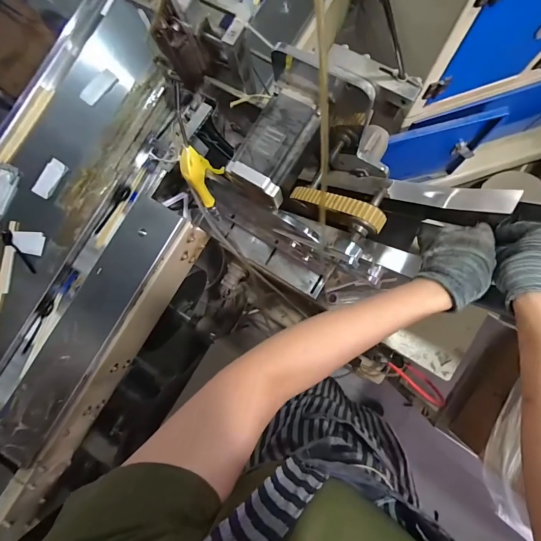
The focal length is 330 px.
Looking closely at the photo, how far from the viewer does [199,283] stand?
4.025 ft

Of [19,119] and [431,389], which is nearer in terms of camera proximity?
[19,119]

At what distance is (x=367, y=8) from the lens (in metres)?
0.810

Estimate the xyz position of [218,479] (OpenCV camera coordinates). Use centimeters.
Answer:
(-3.9, 15.7, 24.8)

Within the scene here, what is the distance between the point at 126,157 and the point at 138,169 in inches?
1.41

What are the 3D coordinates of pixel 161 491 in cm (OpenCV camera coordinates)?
(-7.4, 14.9, 22.3)

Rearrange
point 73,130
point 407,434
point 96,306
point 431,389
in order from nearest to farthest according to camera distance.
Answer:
point 96,306 → point 73,130 → point 431,389 → point 407,434

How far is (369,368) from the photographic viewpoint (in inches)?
45.34

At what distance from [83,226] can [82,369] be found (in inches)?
11.68

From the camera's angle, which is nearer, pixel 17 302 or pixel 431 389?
pixel 17 302

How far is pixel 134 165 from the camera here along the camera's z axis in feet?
2.335

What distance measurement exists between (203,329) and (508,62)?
108.4 centimetres

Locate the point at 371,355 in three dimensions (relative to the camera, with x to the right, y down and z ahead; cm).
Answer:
(25.5, 21.5, 83.1)

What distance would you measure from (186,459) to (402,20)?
33.90 inches

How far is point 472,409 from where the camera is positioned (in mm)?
824

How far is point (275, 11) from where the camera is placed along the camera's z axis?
2.269ft

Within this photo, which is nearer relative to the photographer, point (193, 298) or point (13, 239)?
point (13, 239)

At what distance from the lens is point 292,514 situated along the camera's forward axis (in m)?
0.232

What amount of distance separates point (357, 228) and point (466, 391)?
0.613 metres

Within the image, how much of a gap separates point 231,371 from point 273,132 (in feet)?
1.056

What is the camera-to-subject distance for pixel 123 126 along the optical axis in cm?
69.5

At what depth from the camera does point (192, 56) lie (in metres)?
0.540

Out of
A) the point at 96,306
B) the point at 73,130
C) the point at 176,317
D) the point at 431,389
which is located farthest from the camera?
the point at 176,317
